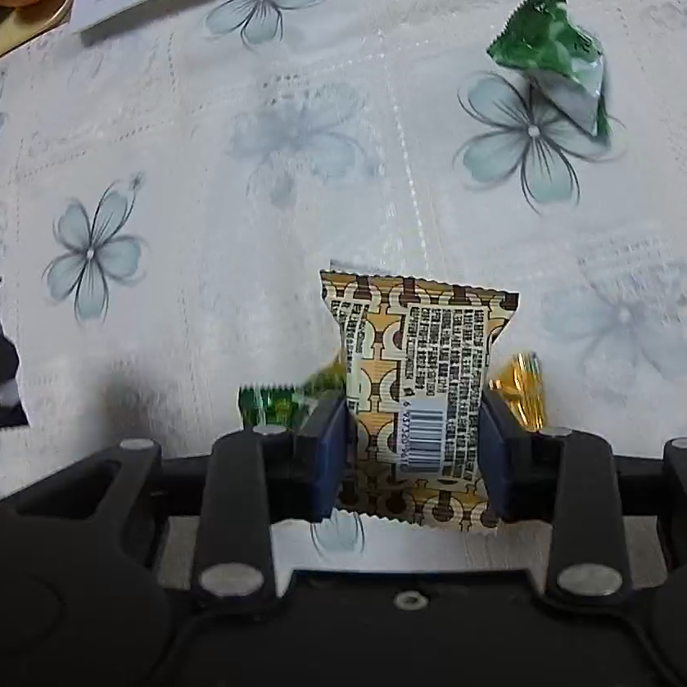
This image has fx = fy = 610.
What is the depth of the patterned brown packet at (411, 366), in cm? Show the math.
True size ≈ 5.7 cm
Endpoints: (396, 519), (420, 279)
Apparent size = √((420 - 396)² + (519 - 279)²) = 241 px
Depth = focal length × true size / apparent size = 610 × 5.7 / 241 = 14.4 cm
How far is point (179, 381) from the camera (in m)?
0.29
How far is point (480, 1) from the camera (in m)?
0.31
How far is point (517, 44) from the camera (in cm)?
26.0
